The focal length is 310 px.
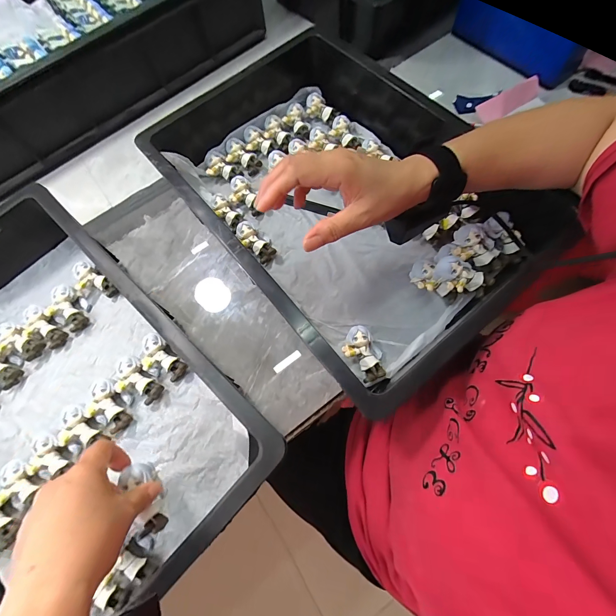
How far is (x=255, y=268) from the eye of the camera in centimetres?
31.3

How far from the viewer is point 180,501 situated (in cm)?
32.0

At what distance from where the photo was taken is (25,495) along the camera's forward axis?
12.39 inches

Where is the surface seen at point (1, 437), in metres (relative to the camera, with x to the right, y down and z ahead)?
(-0.351, 0.149, 0.355)

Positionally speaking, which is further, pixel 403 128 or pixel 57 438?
pixel 403 128

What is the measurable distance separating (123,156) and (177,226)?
0.179 m

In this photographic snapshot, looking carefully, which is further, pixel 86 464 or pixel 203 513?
pixel 203 513

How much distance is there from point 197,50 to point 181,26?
0.041 meters

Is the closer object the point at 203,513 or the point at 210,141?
the point at 203,513

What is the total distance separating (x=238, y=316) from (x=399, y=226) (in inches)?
8.74

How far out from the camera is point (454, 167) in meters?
0.263

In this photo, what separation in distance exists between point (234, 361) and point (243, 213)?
204mm

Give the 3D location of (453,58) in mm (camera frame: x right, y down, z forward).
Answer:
(213, -364, 453)

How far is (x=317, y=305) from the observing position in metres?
0.383

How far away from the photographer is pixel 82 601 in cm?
17.0

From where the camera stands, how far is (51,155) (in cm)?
47.9

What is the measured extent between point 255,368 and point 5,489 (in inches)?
10.74

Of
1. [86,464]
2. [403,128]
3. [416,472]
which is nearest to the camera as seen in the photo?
[86,464]

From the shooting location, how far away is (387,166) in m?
0.264

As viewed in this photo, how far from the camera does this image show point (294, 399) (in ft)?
1.170

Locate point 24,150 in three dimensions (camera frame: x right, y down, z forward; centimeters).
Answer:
(-41.7, -23.1, 45.6)

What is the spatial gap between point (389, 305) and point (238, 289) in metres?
0.194

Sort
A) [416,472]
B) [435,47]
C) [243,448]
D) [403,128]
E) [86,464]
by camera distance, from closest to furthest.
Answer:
[86,464] → [416,472] → [243,448] → [403,128] → [435,47]
